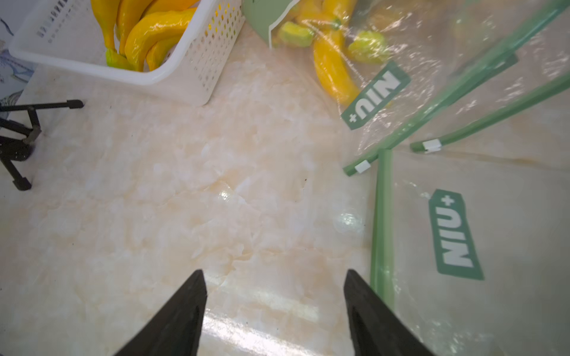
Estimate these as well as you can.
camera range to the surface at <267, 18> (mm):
239
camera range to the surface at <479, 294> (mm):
177
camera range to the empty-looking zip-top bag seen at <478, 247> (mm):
186
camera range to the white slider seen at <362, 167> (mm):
231
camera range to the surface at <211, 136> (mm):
300
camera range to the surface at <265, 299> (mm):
219
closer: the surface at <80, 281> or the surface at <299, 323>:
surface at <299, 323>
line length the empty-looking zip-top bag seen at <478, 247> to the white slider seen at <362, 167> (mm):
123
